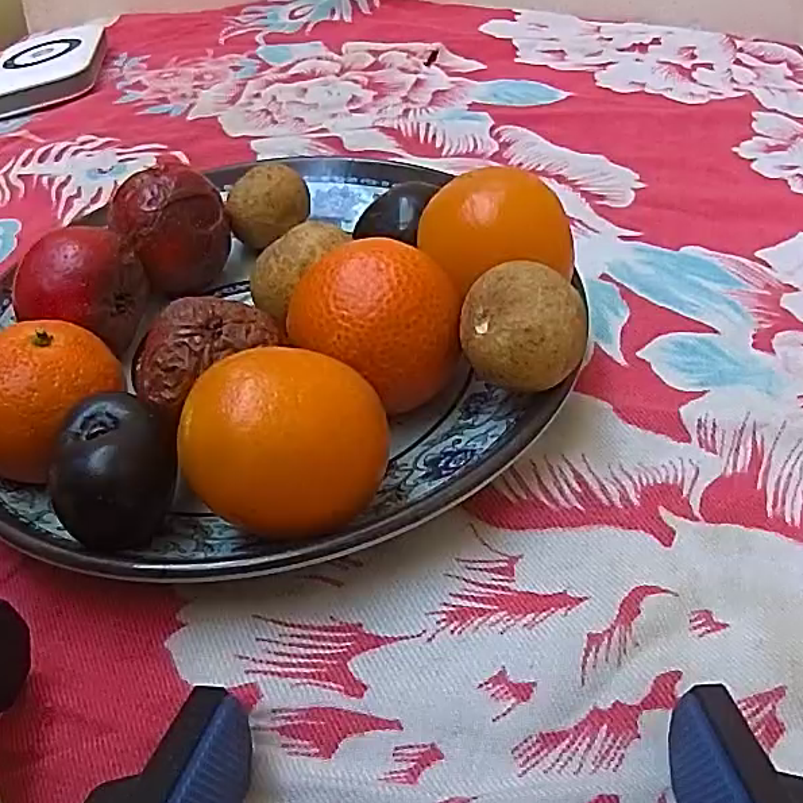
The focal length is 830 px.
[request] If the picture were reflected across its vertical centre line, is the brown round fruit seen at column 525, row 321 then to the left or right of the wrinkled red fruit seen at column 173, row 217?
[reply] left
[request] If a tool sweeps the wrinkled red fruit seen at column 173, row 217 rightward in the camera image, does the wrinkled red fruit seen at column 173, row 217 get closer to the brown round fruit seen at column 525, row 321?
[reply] yes
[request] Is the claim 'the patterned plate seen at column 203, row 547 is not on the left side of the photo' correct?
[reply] no
